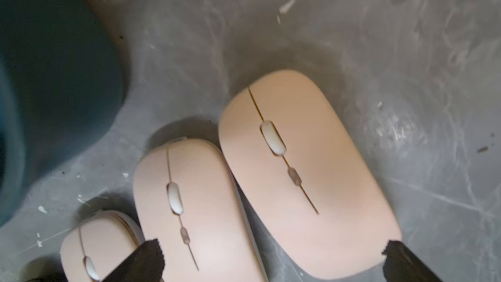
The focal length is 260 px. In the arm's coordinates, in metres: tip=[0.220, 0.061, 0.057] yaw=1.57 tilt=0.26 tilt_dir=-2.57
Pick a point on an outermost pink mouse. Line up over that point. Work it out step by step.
Outermost pink mouse: pixel (305, 174)
Going straight down, the gripper lands at: (273, 205)
Offset right in the image ≈ 0.015 m
Offset up in the image ≈ 0.016 m
Image right, in the arm's axes = (cos(yaw), sin(yaw)) = (cos(1.57), sin(1.57)) = (0.001, 1.000)
Image up, in the arm's axes = (-sin(yaw), cos(yaw)) = (-1.000, 0.001)
Move = offset right · image right + offset up · image up = 0.015 · (0.001, 1.000) + 0.016 · (-1.000, 0.001) = (-0.016, 0.015) m
Target = tip + move = (0.220, 0.061) + (-0.016, 0.015) = (0.204, 0.076) m
Distance to move = √((-0.016)² + 0.015²) = 0.022 m
Lined up already (within 0.02 m)? 0.022 ≥ 0.02, so no
